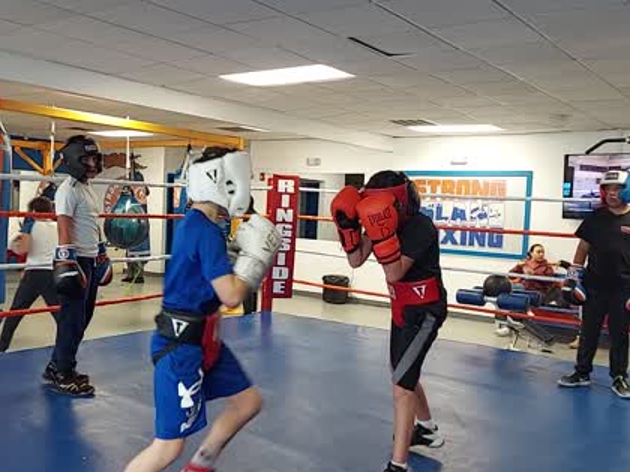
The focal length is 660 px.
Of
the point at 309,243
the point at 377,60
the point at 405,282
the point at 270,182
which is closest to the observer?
the point at 405,282

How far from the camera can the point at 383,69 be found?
4626 millimetres

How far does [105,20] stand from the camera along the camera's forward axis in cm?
370

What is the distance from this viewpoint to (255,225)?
1.79 metres

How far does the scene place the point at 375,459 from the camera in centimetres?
237

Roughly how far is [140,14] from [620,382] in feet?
10.3

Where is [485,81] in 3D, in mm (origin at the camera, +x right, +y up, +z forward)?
(1260, 1144, 4883)

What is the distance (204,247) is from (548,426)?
1855 millimetres

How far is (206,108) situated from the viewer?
6.35m

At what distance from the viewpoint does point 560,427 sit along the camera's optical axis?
280 centimetres

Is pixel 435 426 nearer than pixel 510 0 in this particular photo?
Yes

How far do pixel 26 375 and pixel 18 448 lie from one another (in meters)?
0.94

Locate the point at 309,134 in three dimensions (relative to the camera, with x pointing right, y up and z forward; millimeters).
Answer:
(-62, 1185, 7644)

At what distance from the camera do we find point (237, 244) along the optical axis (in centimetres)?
183

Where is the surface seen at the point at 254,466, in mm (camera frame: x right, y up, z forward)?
(-208, -788, 2247)

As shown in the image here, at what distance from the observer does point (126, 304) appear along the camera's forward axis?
7.90 metres

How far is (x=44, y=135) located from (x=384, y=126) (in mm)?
5970

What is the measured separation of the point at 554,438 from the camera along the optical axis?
2662mm

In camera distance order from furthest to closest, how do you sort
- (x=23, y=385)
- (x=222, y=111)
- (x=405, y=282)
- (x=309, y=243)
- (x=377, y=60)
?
(x=309, y=243), (x=222, y=111), (x=377, y=60), (x=23, y=385), (x=405, y=282)

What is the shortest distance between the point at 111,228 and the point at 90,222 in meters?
4.51

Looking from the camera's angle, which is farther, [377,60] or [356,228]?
[377,60]

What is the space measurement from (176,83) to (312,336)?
2.58 meters
